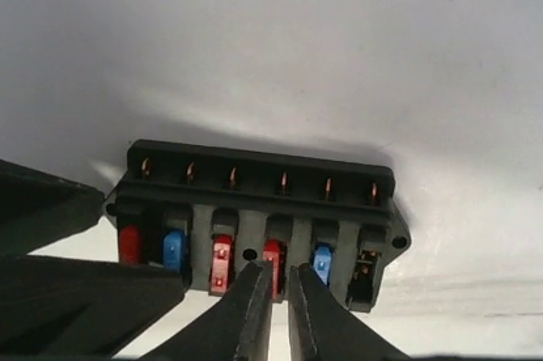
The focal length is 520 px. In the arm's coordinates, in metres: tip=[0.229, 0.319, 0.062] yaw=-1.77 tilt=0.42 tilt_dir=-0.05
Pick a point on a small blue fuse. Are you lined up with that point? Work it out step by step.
Small blue fuse: at (175, 240)
Where the gripper would land: (275, 243)
Gap right in the image ≈ -0.031 m
Gap up in the image ≈ 0.003 m
Image right, in the arm's axes = (cos(yaw), sin(yaw)) = (cos(-1.77), sin(-1.77)) = (-0.198, -0.980)
Image up, in the arm's axes = (-sin(yaw), cos(yaw)) = (0.980, -0.198)
Move = gap right × image right + gap up × image up = -0.031 × (-0.198, -0.980) + 0.003 × (0.980, -0.198) = (0.009, 0.030) m
Goal = tip + move = (0.229, 0.319) + (0.009, 0.030) = (0.238, 0.349) m
Distance to move = √(0.009² + 0.030²) = 0.031 m
Lined up (within 0.02 m)? 0.031 ≥ 0.02, so no
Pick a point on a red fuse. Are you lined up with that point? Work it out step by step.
Red fuse: at (130, 241)
Where the gripper would land: (275, 243)
Gap right in the image ≈ -0.046 m
Gap up in the image ≈ 0.002 m
Image right, in the arm's axes = (cos(yaw), sin(yaw)) = (cos(-1.77), sin(-1.77)) = (-0.198, -0.980)
Image up, in the arm's axes = (-sin(yaw), cos(yaw)) = (0.980, -0.198)
Move = gap right × image right + gap up × image up = -0.046 × (-0.198, -0.980) + 0.002 × (0.980, -0.198) = (0.011, 0.045) m
Goal = tip + move = (0.229, 0.319) + (0.011, 0.045) = (0.240, 0.364) m
Distance to move = √(0.011² + 0.045²) = 0.046 m
Lined up (within 0.02 m)? 0.046 ≥ 0.02, so no
